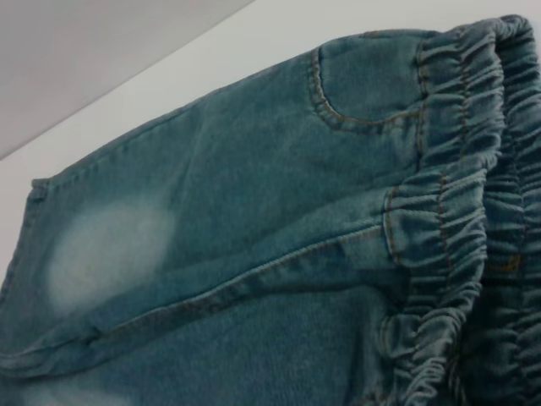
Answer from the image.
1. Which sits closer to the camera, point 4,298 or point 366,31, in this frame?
point 366,31
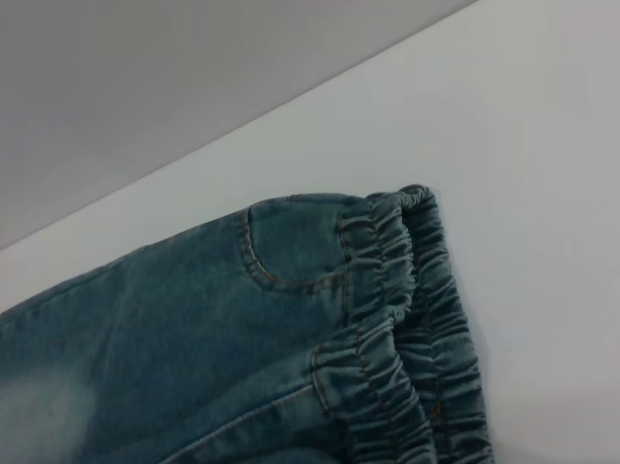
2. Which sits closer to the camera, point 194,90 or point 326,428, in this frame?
point 326,428
